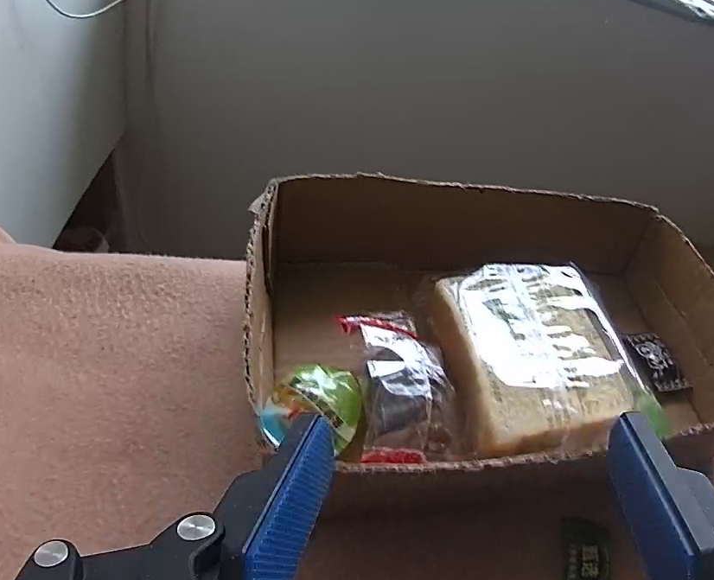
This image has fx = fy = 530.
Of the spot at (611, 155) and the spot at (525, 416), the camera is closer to the spot at (525, 416).
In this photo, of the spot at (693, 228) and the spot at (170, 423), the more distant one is the spot at (693, 228).
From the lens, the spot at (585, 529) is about 21.4 centimeters away.
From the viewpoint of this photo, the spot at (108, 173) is 72.7 centimeters away.
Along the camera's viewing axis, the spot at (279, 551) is 8.3 centimeters out.
